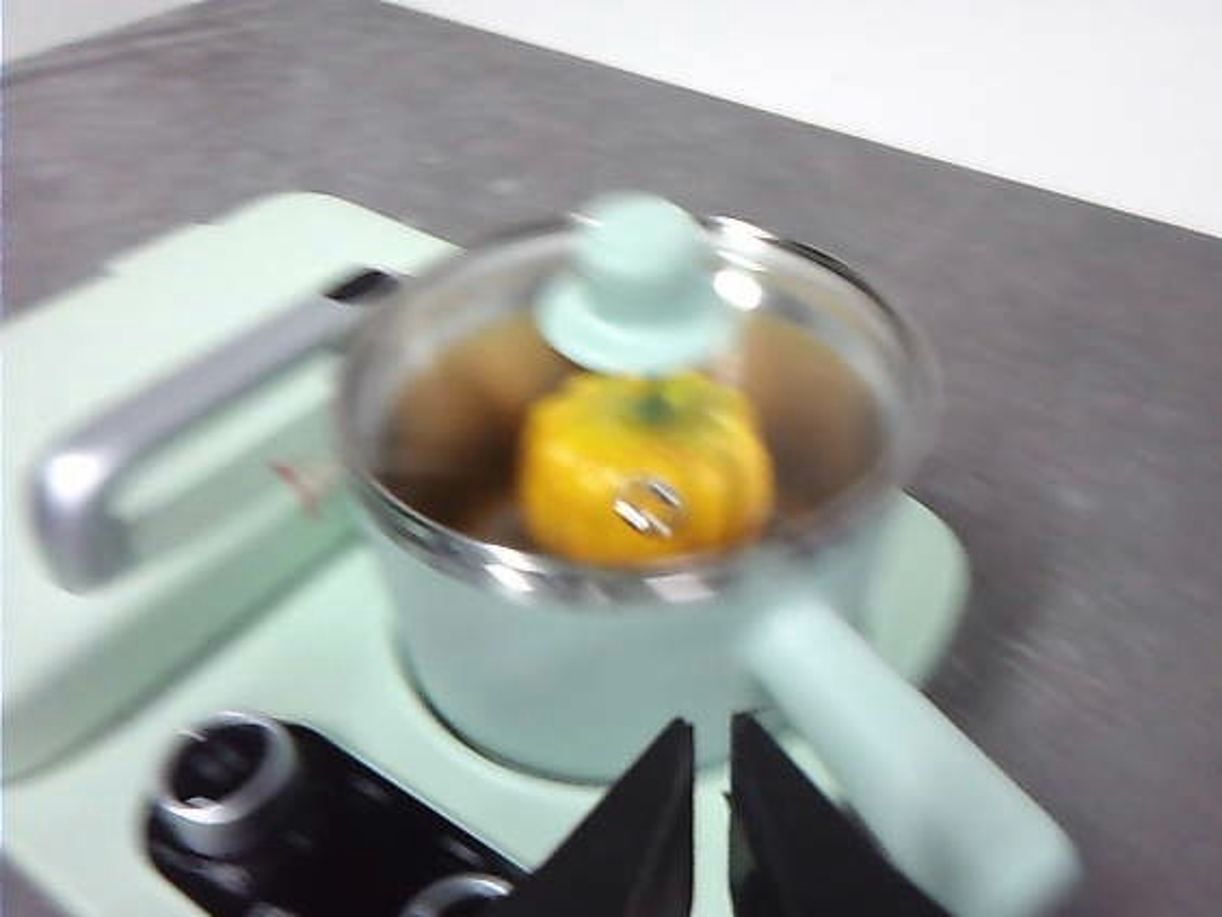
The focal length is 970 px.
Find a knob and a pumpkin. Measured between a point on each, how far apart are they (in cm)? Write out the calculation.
Knob: pixel (228, 777), depth ≈ 25.1 cm
Pumpkin: pixel (641, 470), depth ≈ 29.7 cm
Difference across the image ≈ 13.0 cm
Depth difference = 29.7 - 25.1 = 4.6 cm
Distance = √(difference across the image² + depth difference²) = √(13.0² + 4.6²) = 13.8 cm
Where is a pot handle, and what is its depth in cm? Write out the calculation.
Position in the image: (954, 822)
Opposite edges: (757, 627), (1043, 913)
Apparent size = √((1043 - 757)² + (913 - 627)²) = 404 px
Real size ≈ 8.5 cm
Distance = focal length × real size / apparent size = 970 × 8.5 / 404 = 20.4 cm
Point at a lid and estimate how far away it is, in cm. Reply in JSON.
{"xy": [766, 336], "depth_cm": 31.4}
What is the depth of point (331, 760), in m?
0.276
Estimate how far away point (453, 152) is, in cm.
67.8
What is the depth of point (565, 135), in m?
0.702
